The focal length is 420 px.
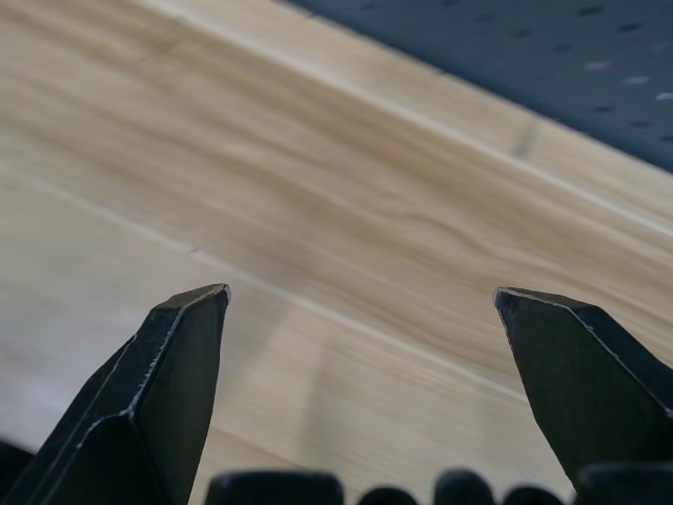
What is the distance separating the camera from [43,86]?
0.206 metres

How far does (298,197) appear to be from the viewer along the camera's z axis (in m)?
0.206

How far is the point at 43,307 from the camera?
161 millimetres

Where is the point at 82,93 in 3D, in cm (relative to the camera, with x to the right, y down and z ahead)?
(-12.7, -8.1, 20.9)

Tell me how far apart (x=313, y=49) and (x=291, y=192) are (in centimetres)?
11.3

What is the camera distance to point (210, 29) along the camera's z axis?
249 millimetres

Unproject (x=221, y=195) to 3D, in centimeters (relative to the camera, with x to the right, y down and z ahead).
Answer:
(-5.3, -2.7, 19.8)

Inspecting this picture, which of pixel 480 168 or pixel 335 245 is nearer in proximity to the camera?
pixel 335 245

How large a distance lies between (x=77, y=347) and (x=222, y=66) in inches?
6.60

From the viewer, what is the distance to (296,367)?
172mm

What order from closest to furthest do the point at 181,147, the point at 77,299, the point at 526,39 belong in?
the point at 77,299, the point at 181,147, the point at 526,39

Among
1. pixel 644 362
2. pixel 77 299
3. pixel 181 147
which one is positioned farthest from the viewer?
pixel 181 147

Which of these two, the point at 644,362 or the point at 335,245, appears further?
the point at 335,245

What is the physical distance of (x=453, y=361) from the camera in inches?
7.30

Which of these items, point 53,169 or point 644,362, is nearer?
point 644,362

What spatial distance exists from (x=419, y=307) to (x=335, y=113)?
0.121 meters

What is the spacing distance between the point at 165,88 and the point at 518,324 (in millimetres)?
211

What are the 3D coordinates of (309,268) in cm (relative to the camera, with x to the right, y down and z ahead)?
(-1.0, 0.8, 19.0)

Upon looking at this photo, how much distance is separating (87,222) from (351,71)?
176mm

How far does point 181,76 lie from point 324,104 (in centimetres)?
8.1

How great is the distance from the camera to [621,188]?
26.6cm

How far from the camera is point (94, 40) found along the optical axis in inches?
8.90

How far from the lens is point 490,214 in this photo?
0.230 metres
